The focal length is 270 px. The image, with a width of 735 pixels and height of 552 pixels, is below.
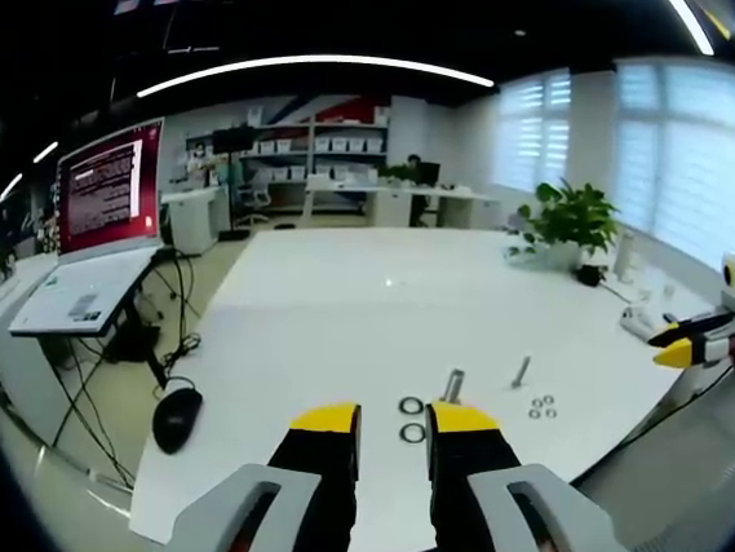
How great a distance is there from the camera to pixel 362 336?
503 millimetres

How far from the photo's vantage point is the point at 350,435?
82mm

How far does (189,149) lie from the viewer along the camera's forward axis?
174.10 inches

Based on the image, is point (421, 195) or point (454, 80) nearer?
point (421, 195)

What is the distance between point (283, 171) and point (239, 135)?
175.8 cm

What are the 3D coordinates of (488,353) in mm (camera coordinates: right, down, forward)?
(221, 142, 453)

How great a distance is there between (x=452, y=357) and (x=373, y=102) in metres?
5.88

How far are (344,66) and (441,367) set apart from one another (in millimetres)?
5697

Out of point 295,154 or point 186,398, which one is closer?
point 186,398

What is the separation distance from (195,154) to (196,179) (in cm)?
91.0

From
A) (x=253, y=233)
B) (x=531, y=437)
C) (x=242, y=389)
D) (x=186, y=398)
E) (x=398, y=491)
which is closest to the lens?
(x=398, y=491)

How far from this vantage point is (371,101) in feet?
16.18

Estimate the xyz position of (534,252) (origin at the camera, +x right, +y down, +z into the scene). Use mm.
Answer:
(585, -86, 836)

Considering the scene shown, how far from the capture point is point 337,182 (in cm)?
315.2

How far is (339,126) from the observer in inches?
193.98

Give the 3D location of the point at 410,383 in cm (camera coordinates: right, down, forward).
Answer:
(6.4, 16.4, 39.4)

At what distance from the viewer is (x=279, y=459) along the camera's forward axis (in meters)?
0.07

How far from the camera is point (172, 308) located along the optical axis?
6.271 ft

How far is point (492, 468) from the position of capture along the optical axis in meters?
0.06

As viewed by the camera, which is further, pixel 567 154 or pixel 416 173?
pixel 416 173

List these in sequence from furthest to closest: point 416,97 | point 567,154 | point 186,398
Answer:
1. point 416,97
2. point 567,154
3. point 186,398

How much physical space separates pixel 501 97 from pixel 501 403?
15.715 feet

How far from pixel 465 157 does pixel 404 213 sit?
264.1 centimetres
